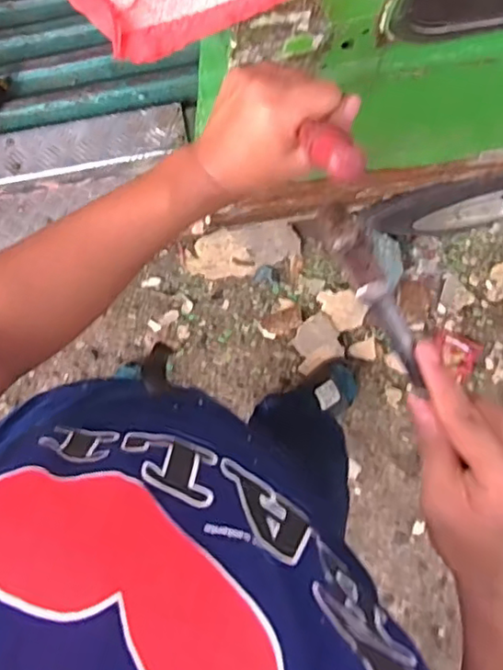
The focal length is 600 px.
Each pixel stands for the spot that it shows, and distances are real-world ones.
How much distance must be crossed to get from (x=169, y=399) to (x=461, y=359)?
109.1 cm

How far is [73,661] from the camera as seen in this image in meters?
0.220

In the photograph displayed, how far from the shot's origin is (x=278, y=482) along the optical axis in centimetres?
42.9

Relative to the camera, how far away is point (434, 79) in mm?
1393

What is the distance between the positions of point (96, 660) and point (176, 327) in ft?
3.880

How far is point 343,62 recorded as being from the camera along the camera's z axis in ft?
1.648

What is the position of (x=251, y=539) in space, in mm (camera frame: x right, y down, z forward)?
(-6, 96, 353)

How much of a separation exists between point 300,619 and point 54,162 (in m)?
0.796

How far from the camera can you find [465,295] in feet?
4.820

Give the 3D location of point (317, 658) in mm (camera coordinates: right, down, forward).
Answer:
(21, 121, 294)

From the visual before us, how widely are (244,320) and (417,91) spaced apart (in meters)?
0.693

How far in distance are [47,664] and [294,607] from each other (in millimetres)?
132

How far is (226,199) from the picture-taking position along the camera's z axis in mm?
416

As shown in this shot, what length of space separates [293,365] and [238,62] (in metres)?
1.015

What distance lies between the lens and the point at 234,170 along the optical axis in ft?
1.299

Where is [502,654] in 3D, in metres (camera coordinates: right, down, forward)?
(0.125, 0.156, 0.405)

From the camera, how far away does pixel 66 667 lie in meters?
0.217

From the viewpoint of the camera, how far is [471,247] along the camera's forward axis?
4.837ft
